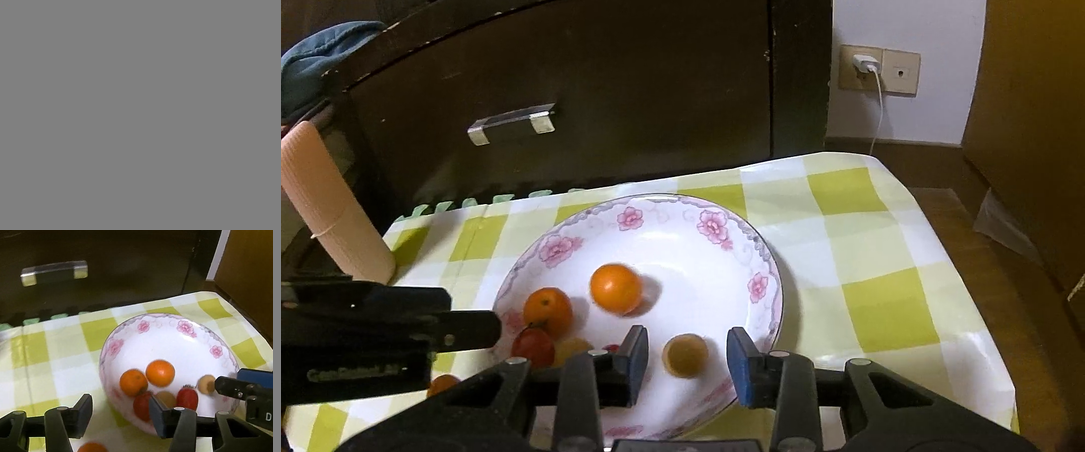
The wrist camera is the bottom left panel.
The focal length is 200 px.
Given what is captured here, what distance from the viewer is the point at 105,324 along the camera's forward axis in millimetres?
308

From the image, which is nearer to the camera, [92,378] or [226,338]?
[92,378]

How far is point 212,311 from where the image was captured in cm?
36.4

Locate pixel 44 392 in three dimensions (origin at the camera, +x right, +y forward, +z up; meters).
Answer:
(-0.110, 0.219, -0.061)

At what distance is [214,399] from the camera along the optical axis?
236 mm

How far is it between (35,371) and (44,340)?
0.05 metres

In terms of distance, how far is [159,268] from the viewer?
0.32 m

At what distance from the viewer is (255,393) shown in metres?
0.15

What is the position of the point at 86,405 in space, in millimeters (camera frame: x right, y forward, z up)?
(-31, 120, -40)

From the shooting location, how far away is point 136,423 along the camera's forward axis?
185 millimetres

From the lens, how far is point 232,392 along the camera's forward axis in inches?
6.97

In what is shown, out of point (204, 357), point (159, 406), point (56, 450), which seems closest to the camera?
point (56, 450)

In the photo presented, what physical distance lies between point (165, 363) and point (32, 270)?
0.21 metres

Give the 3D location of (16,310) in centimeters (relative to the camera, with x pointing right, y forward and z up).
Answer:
(-18.3, 26.9, 4.9)

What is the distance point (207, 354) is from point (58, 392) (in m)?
0.21

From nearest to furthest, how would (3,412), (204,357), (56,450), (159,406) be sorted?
(56,450), (159,406), (3,412), (204,357)

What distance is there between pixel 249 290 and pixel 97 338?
0.72m

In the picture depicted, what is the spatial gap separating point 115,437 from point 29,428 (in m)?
0.14

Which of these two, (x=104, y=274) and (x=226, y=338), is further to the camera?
(x=226, y=338)

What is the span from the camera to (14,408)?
0.643 ft

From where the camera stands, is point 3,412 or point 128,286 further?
point 128,286

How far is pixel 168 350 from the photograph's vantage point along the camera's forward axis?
0.932 feet

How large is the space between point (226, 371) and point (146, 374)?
0.11 metres
